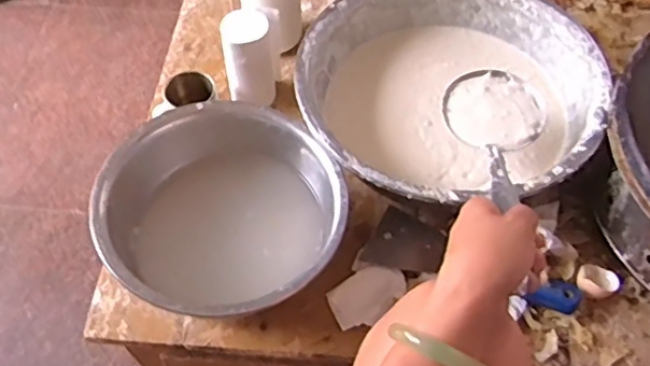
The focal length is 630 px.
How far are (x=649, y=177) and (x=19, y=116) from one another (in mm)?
1359

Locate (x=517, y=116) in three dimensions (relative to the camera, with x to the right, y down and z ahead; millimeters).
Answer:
(210, -72, 691)

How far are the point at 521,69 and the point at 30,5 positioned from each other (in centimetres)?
139.1

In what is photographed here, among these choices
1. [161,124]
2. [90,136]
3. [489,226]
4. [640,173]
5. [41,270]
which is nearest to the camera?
[489,226]

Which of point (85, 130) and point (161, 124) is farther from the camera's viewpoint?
point (85, 130)

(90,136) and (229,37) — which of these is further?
(90,136)

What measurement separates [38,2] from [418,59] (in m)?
1.26

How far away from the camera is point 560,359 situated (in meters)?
0.65

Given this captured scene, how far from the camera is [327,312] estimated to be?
684 mm

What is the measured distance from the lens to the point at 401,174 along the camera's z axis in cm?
75.2

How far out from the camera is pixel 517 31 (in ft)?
2.72

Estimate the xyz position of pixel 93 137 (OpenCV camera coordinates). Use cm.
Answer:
(-52.6, -10.4, 143.3)

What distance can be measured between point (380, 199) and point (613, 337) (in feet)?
0.96

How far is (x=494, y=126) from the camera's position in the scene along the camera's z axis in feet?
2.26

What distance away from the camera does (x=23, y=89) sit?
152.9 centimetres

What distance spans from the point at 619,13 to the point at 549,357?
539 millimetres

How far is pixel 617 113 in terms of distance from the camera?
2.154 feet

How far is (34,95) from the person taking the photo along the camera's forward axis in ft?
4.99

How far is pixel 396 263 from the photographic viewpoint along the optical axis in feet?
2.33

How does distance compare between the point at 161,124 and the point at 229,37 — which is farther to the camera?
the point at 229,37

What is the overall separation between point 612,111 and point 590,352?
255 millimetres

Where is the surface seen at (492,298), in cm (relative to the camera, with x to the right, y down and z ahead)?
(10.4, 7.2, 39.2)

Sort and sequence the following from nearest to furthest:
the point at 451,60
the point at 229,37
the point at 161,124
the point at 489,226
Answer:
the point at 489,226
the point at 161,124
the point at 229,37
the point at 451,60
